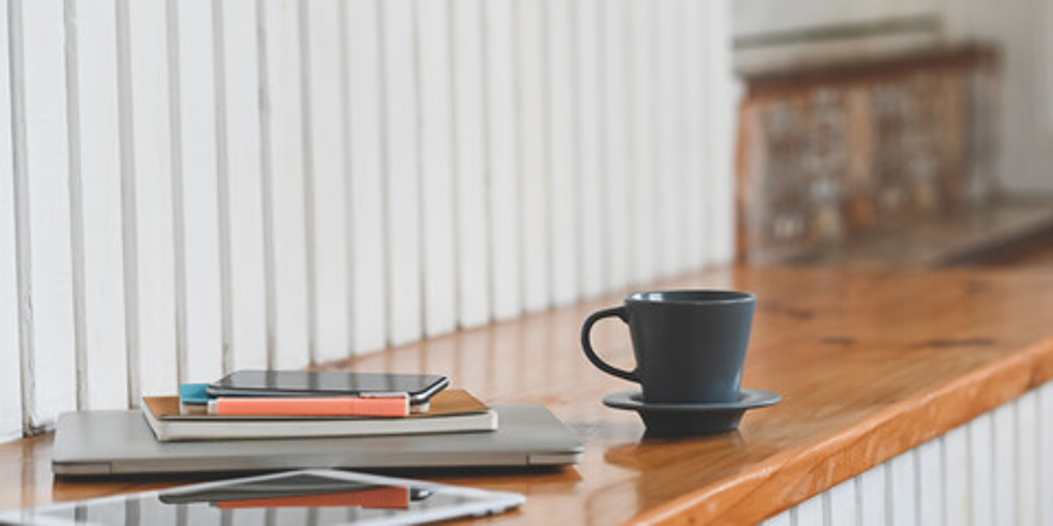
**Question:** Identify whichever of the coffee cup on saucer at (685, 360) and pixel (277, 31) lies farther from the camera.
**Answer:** Pixel (277, 31)

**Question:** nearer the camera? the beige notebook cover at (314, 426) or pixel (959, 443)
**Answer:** The beige notebook cover at (314, 426)

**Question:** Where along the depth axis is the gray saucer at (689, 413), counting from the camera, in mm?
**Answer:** Approximately 1622 millimetres

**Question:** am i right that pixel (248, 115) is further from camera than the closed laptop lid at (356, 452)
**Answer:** Yes

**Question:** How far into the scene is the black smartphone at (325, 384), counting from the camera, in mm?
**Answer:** Approximately 1570 millimetres

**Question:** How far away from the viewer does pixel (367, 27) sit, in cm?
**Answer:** Approximately 213.9 centimetres

